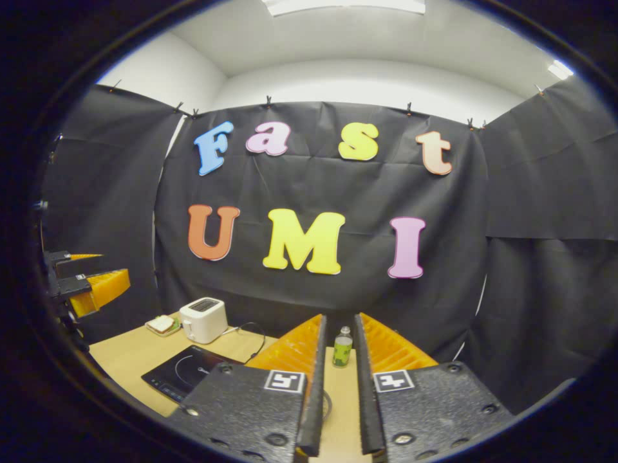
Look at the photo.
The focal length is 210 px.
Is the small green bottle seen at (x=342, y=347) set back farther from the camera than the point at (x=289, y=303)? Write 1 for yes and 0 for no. 0
